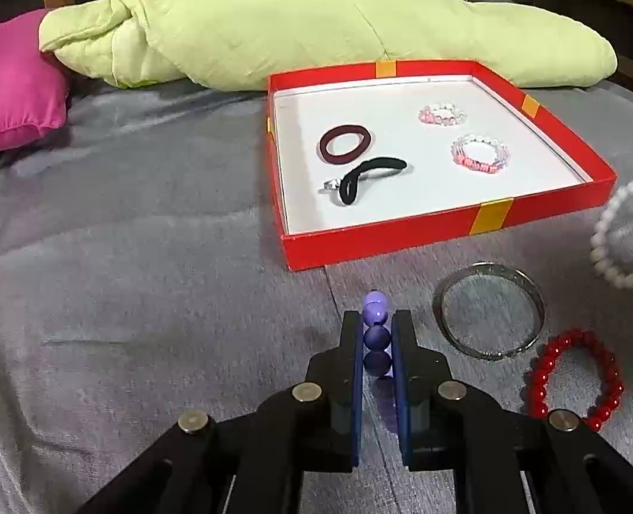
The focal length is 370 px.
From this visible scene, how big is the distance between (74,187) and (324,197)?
0.933ft

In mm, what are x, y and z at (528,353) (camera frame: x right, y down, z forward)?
(112, 55, 167)

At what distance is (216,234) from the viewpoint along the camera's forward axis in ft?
0.845

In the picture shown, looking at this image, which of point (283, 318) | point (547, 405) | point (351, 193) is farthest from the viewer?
point (351, 193)

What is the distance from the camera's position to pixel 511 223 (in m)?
0.229

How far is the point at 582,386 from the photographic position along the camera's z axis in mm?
147

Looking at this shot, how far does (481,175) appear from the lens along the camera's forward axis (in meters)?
0.266

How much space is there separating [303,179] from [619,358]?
259 millimetres

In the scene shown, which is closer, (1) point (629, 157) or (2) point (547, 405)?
(2) point (547, 405)

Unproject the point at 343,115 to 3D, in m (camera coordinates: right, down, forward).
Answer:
(0.025, -0.142, 0.348)

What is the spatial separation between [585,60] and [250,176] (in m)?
0.511

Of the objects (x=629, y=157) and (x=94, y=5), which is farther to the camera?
(x=94, y=5)

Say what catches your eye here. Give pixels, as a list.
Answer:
- purple bracelet (376, 325)

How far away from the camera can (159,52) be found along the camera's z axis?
13.78 inches

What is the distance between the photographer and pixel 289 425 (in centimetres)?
7.3

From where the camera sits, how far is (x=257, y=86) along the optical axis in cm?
41.0

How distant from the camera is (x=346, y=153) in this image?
0.291 metres

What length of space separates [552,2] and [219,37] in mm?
1082
